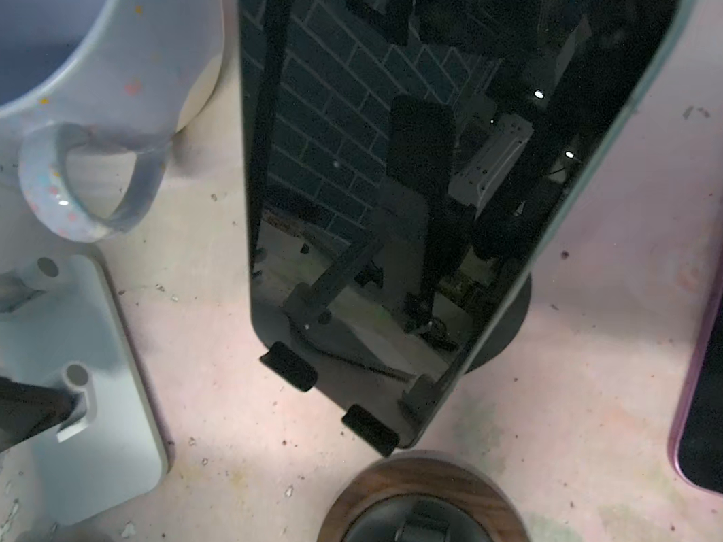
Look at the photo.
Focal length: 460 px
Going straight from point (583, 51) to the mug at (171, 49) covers 15.5 cm.
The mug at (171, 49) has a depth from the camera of 17.7 cm.
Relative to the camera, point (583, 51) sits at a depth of 6.0 cm.
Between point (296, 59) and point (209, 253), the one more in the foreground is point (296, 59).
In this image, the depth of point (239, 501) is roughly 21.0 cm.
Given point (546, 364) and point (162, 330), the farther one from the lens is point (162, 330).
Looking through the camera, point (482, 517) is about 16.7 cm away.
